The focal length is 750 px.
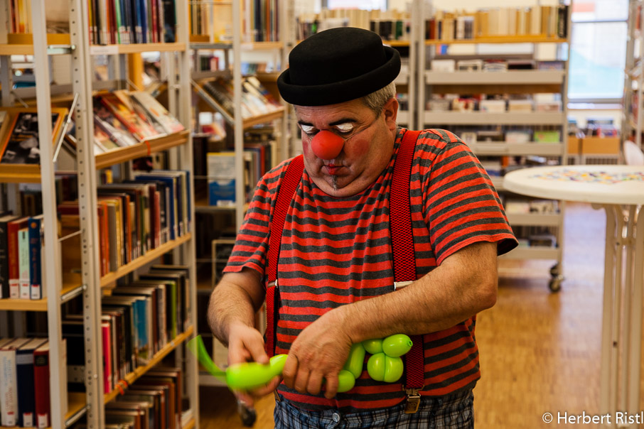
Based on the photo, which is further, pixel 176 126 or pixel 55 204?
pixel 176 126

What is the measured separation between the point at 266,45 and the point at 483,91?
2251 millimetres

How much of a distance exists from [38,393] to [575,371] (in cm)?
271

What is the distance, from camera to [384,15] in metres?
5.56

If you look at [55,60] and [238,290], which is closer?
[238,290]

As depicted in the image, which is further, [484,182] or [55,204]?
[55,204]

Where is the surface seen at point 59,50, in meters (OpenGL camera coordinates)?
(-0.71, 0.44, -2.03)

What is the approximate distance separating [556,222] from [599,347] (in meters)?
1.38

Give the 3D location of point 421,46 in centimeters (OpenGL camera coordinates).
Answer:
(71, 120, -535)

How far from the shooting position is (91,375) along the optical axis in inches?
88.7

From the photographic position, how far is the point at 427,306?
122 centimetres

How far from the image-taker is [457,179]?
4.19 feet

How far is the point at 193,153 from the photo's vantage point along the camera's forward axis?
138 inches

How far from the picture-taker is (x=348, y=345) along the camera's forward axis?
1.23m

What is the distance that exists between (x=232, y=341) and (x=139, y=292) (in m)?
1.54

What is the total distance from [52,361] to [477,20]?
415 cm

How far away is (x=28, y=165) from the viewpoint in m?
2.01

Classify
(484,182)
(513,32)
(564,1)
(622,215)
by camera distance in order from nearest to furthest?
1. (484,182)
2. (622,215)
3. (513,32)
4. (564,1)

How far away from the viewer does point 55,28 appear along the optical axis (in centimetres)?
207

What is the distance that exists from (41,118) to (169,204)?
937 millimetres

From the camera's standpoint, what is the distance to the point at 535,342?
430 centimetres

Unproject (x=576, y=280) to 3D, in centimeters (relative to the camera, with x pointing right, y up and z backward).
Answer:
(192, -50, -566)

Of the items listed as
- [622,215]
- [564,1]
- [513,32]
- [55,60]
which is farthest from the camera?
[564,1]
